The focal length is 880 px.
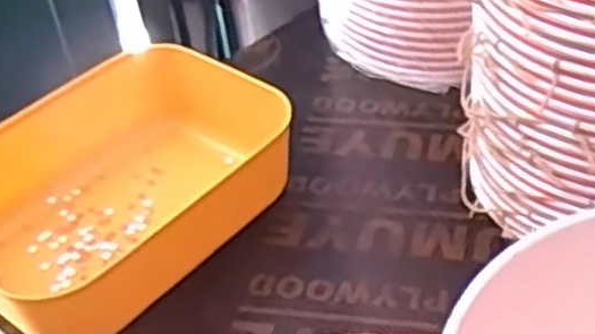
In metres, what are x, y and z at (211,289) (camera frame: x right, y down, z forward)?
(-0.047, 0.068, 0.497)

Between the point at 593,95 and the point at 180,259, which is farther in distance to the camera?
the point at 180,259

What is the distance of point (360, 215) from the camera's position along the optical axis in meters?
0.521

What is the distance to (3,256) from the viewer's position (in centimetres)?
52.6

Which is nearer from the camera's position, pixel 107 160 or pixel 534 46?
pixel 534 46

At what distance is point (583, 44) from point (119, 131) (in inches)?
12.12

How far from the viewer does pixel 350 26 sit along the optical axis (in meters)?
0.619

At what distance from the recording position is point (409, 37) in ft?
1.908

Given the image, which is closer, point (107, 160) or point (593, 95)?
point (593, 95)

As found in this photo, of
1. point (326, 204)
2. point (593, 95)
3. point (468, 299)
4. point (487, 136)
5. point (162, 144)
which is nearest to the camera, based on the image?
point (468, 299)

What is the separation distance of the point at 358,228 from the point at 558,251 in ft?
0.718

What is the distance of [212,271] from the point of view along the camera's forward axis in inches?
19.77

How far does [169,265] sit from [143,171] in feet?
0.332

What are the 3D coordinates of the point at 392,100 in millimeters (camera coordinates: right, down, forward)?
(66, -46, 605)

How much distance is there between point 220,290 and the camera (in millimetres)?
496

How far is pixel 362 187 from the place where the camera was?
53.6 centimetres

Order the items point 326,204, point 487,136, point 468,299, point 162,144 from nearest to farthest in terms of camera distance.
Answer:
1. point 468,299
2. point 487,136
3. point 326,204
4. point 162,144

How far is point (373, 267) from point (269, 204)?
2.95 inches

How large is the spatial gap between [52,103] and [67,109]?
0.010 meters

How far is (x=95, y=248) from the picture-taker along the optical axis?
524 mm

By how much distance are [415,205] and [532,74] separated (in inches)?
5.31

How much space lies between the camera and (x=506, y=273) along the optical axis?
11.73 inches

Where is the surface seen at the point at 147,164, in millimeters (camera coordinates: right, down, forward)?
(-94, -2, 567)
